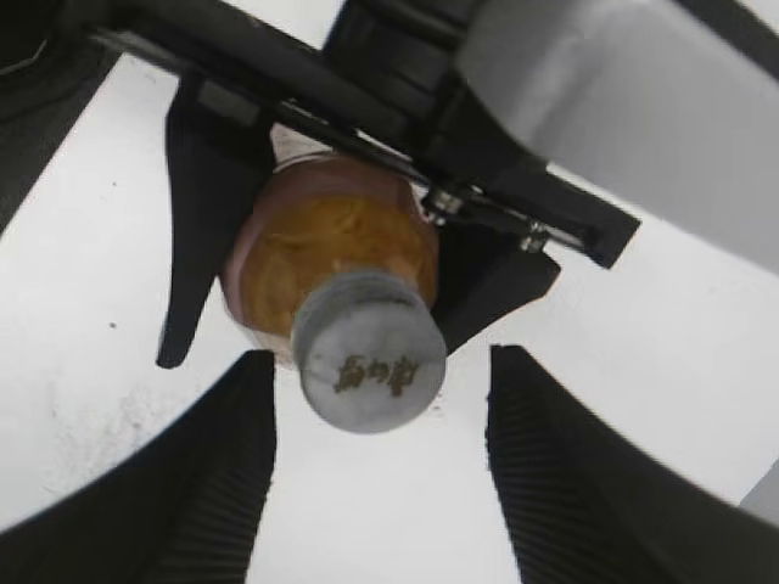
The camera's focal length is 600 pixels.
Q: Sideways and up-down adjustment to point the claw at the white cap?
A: 0.3cm left, 1.3cm up
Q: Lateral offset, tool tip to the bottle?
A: 0.9cm left
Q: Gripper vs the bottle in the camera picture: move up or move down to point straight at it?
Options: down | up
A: up
